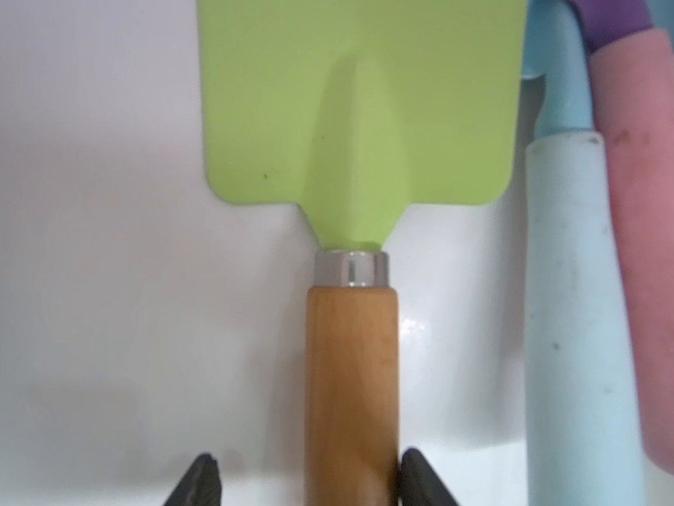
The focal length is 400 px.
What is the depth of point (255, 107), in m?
0.097
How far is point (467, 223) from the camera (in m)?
0.114
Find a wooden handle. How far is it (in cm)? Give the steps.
Pixel: (353, 317)
Edges: (305, 439), (398, 440)
Span in pixels = sqrt((398 - 305)**2 + (440 - 439)**2) = 93 px
True span ~ 2.0 cm
Distance from the camera = focal length * true span / span in pixels = 400 * 2.0 / 93 = 8.6 cm
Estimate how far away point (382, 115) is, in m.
0.096
